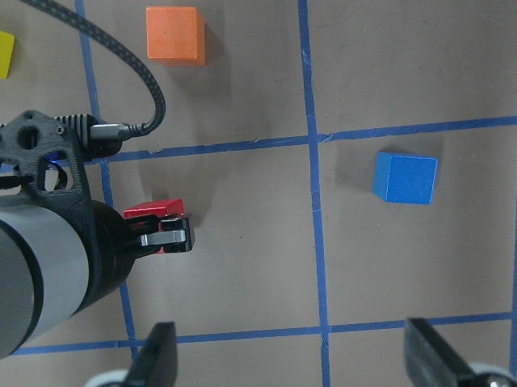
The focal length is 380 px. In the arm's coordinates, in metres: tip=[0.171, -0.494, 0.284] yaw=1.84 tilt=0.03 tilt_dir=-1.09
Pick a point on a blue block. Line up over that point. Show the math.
Blue block: pixel (405, 177)
Spot straight below the gripper: (277, 213)
Gap right in the image ≈ 0.129 m
Gap up in the image ≈ 0.044 m
Image right, in the arm's axes = (cos(yaw), sin(yaw)) = (cos(1.84), sin(1.84)) = (-0.266, 0.964)
Image up, in the arm's axes = (-sin(yaw), cos(yaw)) = (-0.964, -0.266)
Move = gap right × image right + gap up × image up = 0.129 × (-0.266, 0.964) + 0.044 × (-0.964, -0.266) = (-0.077, 0.113) m
New position = tip + move = (0.171, -0.494) + (-0.077, 0.113) = (0.094, -0.381) m
Distance to move = √((-0.077)² + 0.113²) = 0.137 m
Lined up to begin with (within 0.02 m)? 0.137 ≥ 0.02, so no
